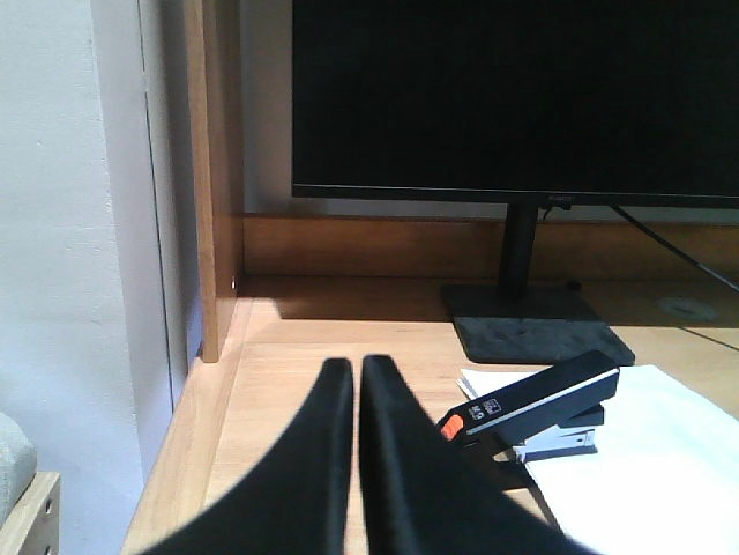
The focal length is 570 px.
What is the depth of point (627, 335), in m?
0.601
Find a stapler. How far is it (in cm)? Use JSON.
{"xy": [545, 415], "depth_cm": 40.7}
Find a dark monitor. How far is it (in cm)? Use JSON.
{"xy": [527, 104], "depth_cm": 54.1}
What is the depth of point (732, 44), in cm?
53.2
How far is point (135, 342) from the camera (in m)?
0.557
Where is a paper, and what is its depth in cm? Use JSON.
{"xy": [658, 488], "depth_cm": 39.4}
